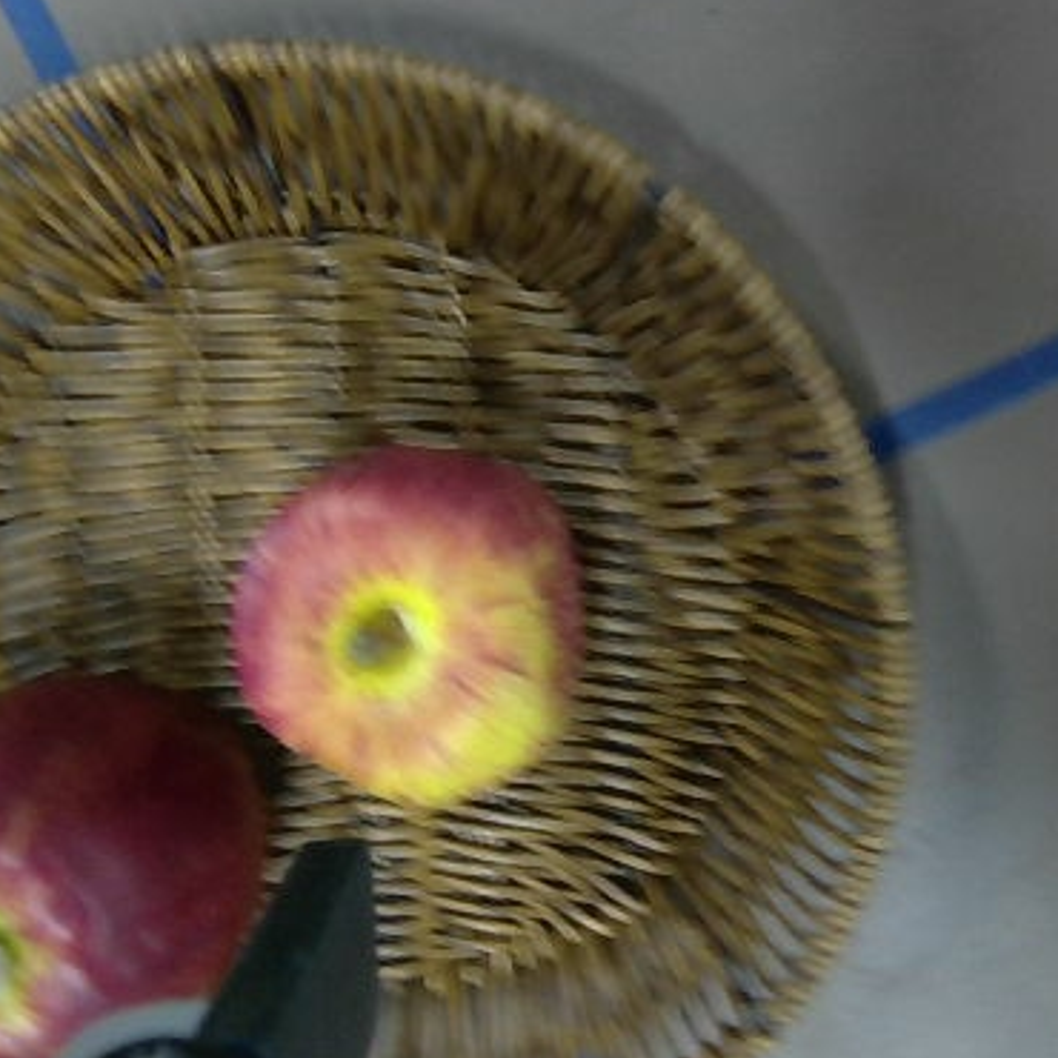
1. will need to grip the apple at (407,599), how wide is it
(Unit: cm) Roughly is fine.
about 7 cm
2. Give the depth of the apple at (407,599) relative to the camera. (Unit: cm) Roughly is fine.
about 26 cm
